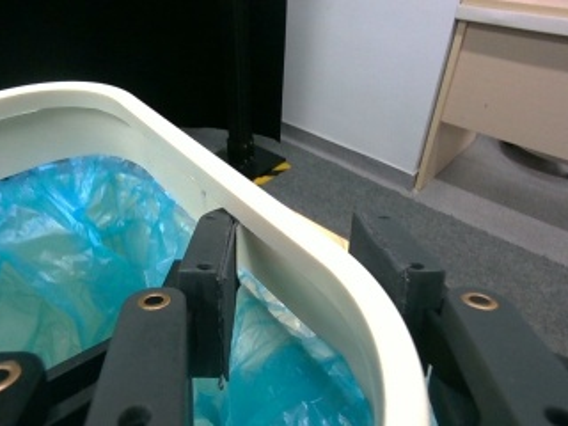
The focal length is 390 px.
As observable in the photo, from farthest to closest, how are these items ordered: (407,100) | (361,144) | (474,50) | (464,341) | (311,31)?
1. (361,144)
2. (311,31)
3. (407,100)
4. (474,50)
5. (464,341)

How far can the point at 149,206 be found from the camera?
133 millimetres

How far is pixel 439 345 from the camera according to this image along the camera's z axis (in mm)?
73

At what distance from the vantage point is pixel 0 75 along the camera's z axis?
1.06 m

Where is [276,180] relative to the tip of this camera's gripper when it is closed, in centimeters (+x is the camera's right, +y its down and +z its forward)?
(-4.0, -15.3, 158.9)

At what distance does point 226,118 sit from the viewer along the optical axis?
1732mm

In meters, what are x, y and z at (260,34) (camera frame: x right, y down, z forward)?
(-0.092, -0.672, 1.445)

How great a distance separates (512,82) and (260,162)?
997 millimetres

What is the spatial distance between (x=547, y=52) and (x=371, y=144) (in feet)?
2.23

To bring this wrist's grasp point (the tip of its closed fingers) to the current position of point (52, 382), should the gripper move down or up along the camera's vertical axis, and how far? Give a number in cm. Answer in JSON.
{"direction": "down", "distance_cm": 1.9}

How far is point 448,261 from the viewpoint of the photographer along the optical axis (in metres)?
1.34

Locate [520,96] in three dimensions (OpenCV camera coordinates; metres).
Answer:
(0.737, -0.363, 1.241)

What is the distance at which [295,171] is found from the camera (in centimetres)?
176.1

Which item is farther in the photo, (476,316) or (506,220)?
(506,220)

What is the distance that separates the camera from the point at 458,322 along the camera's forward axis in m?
0.07

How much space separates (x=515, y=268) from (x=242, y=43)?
125.4 cm

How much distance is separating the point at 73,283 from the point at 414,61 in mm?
1467

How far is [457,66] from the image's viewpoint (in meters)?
1.32

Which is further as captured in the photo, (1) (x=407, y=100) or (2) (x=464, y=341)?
(1) (x=407, y=100)

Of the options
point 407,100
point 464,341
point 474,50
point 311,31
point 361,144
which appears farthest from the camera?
point 361,144

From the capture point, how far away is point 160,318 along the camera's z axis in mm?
63

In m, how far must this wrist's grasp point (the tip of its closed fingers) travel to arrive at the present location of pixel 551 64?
1.35

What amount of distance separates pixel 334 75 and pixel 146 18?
76.6cm

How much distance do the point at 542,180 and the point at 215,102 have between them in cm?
143.7

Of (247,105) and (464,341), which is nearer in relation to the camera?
(464,341)

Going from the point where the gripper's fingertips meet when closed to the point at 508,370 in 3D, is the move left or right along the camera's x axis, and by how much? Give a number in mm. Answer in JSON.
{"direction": "right", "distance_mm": 30}

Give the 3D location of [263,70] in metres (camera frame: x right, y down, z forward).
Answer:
(-0.083, -0.569, 1.530)
